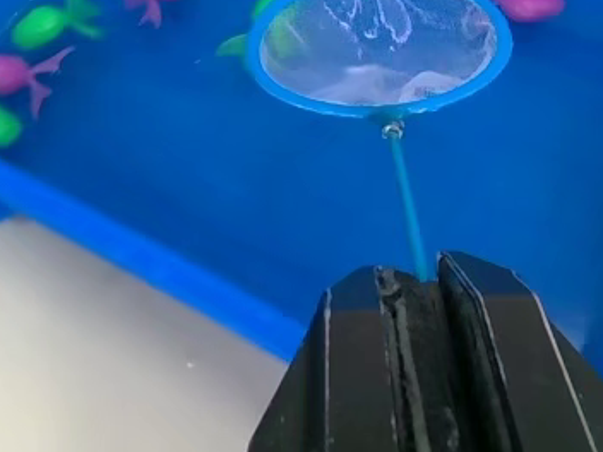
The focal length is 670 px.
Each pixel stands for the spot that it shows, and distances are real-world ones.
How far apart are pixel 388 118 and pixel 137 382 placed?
13.7 cm

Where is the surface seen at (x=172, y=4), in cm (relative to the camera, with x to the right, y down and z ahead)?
(-5.8, -10.0, 31.5)

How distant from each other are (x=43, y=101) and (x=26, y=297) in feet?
0.28

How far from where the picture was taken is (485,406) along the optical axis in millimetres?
60

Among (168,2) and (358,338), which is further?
(168,2)

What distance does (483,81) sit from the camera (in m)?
0.18

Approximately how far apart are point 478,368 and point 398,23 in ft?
0.53

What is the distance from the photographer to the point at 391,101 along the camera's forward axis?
7.58 inches

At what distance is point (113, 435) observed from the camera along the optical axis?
248 millimetres

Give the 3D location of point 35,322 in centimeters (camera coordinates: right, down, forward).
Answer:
(-10.5, 3.8, 27.5)

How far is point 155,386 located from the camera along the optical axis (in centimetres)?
25.2

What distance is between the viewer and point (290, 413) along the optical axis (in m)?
0.06

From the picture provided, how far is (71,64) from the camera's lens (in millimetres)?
308

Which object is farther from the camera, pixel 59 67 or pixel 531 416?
pixel 59 67

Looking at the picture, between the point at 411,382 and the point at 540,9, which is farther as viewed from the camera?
the point at 540,9

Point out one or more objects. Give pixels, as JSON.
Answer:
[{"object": "net", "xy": [382, 38]}]

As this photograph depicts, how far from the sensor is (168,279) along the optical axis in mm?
192
